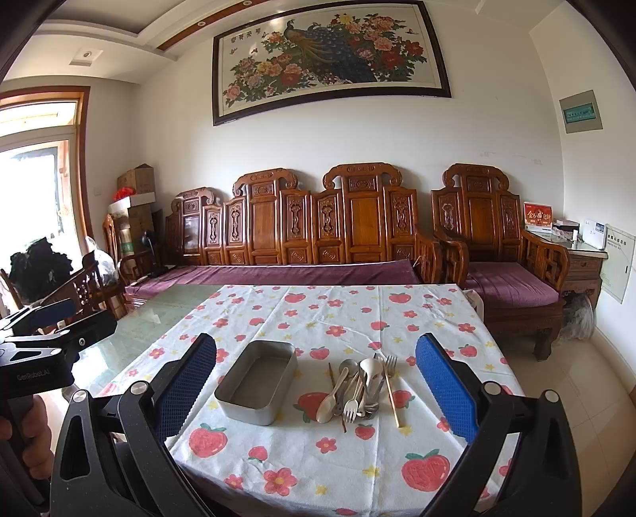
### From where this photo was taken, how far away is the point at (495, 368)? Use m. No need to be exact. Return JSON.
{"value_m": 0.42}

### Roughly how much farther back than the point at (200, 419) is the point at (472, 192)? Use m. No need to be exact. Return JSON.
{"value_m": 0.94}

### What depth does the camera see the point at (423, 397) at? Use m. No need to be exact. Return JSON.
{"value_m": 0.41}

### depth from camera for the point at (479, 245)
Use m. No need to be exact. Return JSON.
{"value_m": 1.35}

